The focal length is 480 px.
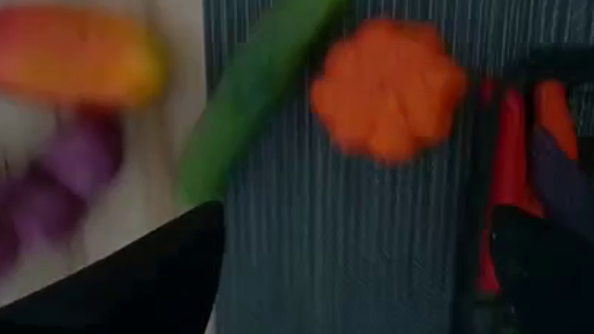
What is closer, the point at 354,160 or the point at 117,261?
the point at 117,261

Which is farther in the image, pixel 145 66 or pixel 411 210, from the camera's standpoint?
pixel 411 210

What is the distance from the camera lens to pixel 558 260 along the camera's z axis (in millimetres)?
81

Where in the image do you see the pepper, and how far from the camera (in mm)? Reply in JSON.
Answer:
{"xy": [391, 88], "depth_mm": 229}

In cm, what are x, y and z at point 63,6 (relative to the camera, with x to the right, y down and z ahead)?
(-12.9, -8.9, 26.4)

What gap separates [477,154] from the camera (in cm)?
28.2

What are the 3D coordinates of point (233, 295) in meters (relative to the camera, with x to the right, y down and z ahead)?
(-0.043, 0.087, 0.329)

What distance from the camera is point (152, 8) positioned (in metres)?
0.285

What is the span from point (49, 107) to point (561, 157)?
308 mm

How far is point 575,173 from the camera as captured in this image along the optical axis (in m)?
0.248

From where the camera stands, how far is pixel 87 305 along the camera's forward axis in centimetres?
6.3

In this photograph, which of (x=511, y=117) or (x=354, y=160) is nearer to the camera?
(x=511, y=117)

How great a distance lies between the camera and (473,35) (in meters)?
0.271

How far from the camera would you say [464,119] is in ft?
0.925

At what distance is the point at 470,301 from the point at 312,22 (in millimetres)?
208

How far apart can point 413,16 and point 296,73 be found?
0.256 ft

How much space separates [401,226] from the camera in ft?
1.000

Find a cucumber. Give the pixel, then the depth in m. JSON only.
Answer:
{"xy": [261, 76], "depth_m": 0.257}
